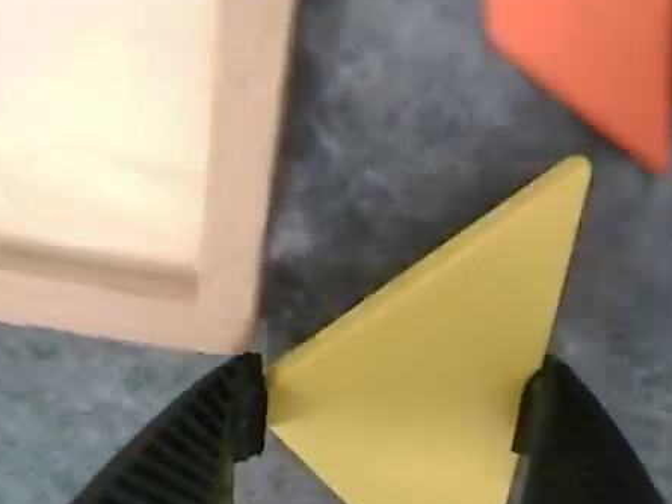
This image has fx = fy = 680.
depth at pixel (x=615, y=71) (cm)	9.9
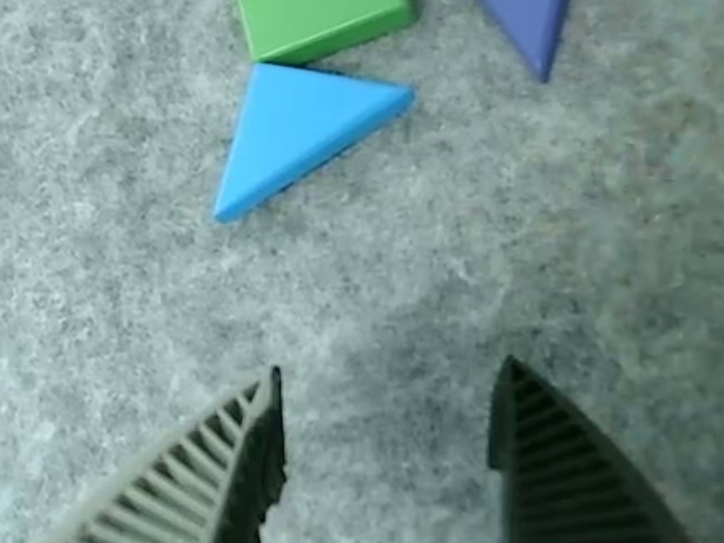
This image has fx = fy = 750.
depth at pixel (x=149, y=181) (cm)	16.3
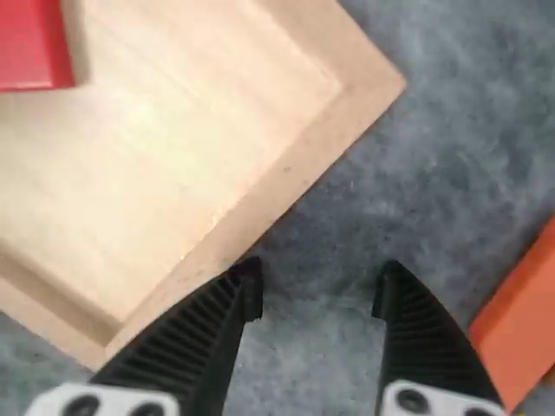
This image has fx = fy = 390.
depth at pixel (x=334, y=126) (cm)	10.0
